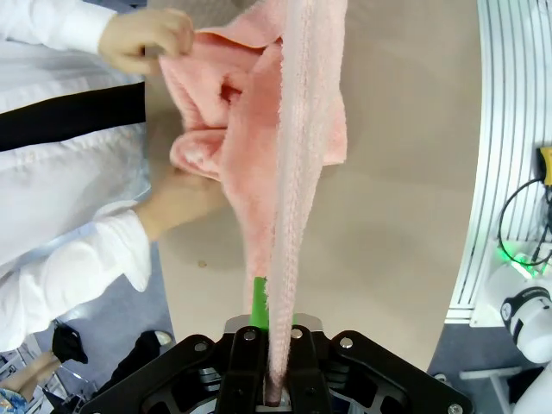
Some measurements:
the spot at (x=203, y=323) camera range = 26.0 in
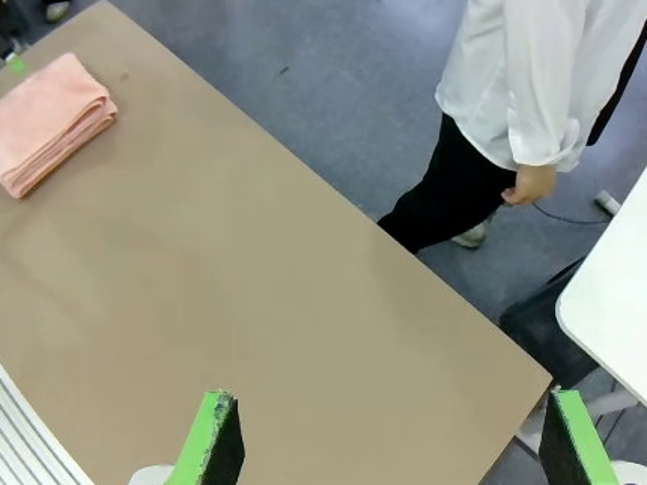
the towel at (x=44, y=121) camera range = 33.9 in
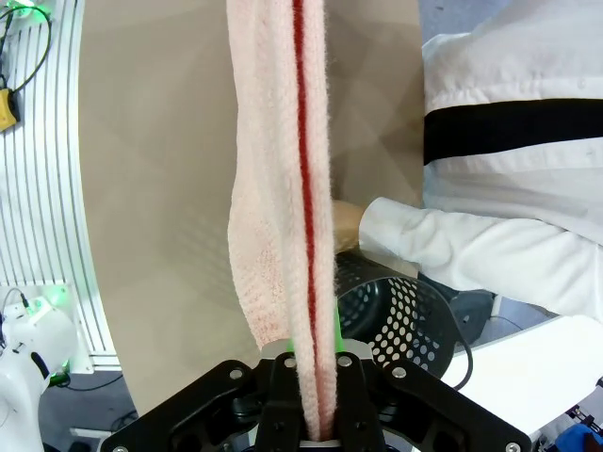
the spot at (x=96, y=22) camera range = 16.0 in
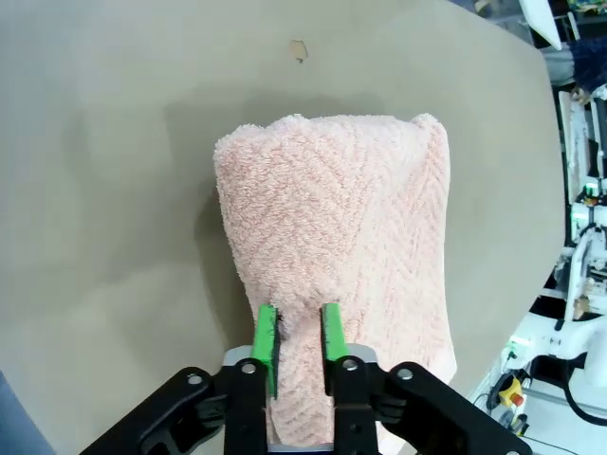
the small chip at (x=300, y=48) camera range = 9.2 in
